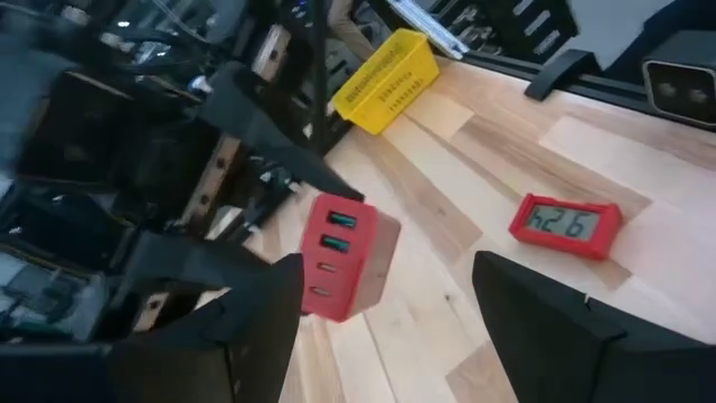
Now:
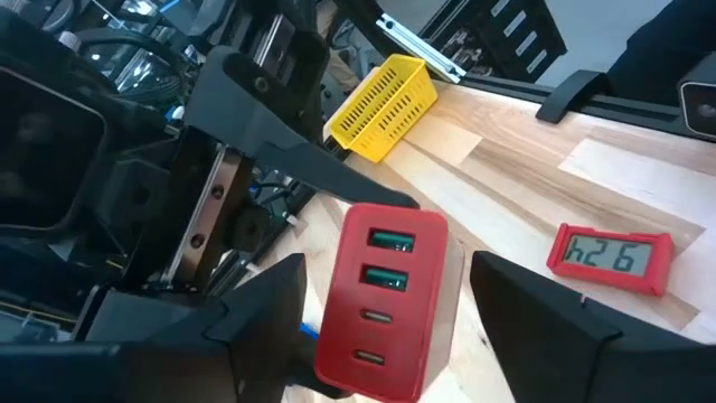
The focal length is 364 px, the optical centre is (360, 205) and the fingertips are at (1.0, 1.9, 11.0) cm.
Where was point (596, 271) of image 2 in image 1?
[550, 236]
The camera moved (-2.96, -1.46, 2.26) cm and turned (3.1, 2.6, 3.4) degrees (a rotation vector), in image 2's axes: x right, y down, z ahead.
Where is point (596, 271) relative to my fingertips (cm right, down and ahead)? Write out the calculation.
Match in image 1: (550, 236)
Lens distortion: small
With the camera's turn undone = (550, 236) rotated by (-3.1, -2.6, -3.4) degrees = (532, 244)
Disparity in x = 532 − 596 = -64 px
Pixels from centre = 532 − 360 = 172 px
Depth = (focal length × move right − pixels from centre × move ahead) / disparity = (364 × (-2.96) − 172 × 2.26) / (-64) = (-1077.44 − 388.72) / (-64) = -1466.16 / (-64) = 22.9 cm
Right of the camera ≈ 15.0 cm
Down from the camera ≈ 4.2 cm
From the fingertips = (right, down, depth) − fingertips = (15.0, 4.2, 22.9) − (1.0, 1.9, 11.0) = (14.0, 2.3, 11.9) cm
Between the fingers? no
